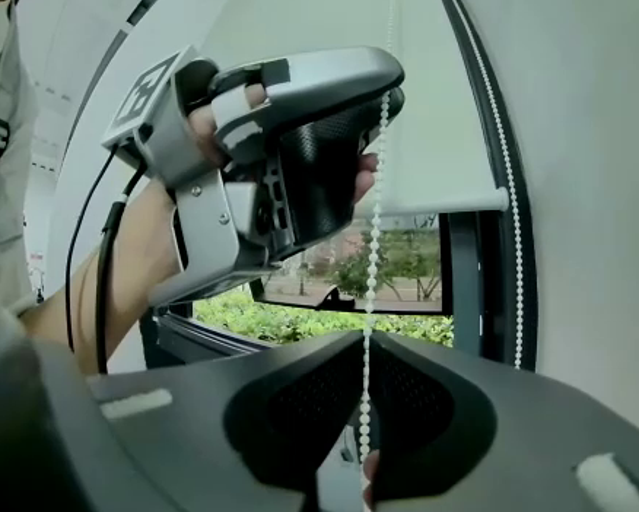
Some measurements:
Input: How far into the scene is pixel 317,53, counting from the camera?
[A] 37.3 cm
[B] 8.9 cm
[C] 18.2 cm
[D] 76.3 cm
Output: [B]
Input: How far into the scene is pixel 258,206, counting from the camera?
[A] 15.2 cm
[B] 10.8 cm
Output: [B]
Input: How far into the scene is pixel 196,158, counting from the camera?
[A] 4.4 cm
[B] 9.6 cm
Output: [B]
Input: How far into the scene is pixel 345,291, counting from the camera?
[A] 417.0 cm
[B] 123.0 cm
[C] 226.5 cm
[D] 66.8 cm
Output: [D]
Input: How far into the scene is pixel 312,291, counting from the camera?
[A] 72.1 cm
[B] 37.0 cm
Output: [A]
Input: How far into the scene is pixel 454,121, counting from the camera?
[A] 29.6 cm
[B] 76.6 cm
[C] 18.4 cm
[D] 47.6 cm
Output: [C]
